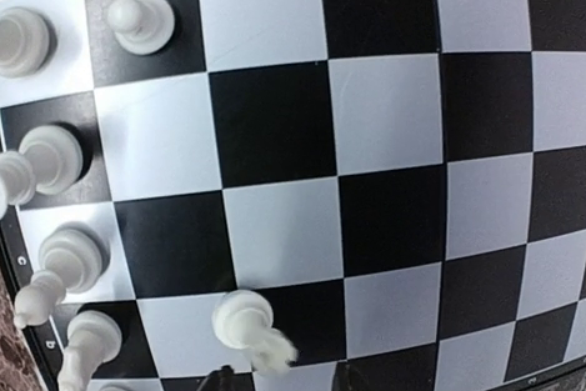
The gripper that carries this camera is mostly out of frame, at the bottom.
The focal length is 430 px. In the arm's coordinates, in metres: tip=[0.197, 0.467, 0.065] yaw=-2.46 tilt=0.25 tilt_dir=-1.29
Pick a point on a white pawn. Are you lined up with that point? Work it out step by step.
White pawn: at (248, 329)
Where the gripper would land: (275, 326)
Gap right in the image ≈ -0.008 m
Gap up in the image ≈ 0.003 m
Image right, in the arm's axes = (cos(yaw), sin(yaw)) = (cos(-2.46), sin(-2.46)) = (-0.777, -0.630)
Image up, in the arm's axes = (-sin(yaw), cos(yaw)) = (0.630, -0.777)
Move = gap right × image right + gap up × image up = -0.008 × (-0.777, -0.630) + 0.003 × (0.630, -0.777) = (0.008, 0.003) m
Goal = tip + move = (0.197, 0.467) + (0.008, 0.003) = (0.205, 0.470) m
Length of the move = √(0.008² + 0.003²) = 0.009 m
Lined up (within 0.02 m)? 0.009 < 0.02, so yes
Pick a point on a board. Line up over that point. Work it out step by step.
Board: at (395, 120)
Where the gripper would land: (275, 326)
Gap right in the image ≈ 0.034 m
Gap up in the image ≈ 0.060 m
Image right, in the arm's axes = (cos(yaw), sin(yaw)) = (cos(-2.46), sin(-2.46)) = (-0.777, -0.630)
Image up, in the arm's axes = (-sin(yaw), cos(yaw)) = (0.630, -0.777)
Move = gap right × image right + gap up × image up = 0.034 × (-0.777, -0.630) + 0.060 × (0.630, -0.777) = (0.011, -0.068) m
Goal = tip + move = (0.197, 0.467) + (0.011, -0.068) = (0.208, 0.399) m
Length of the move = √(0.011² + (-0.068)²) = 0.069 m
Already lined up (within 0.02 m)? 0.069 ≥ 0.02, so no
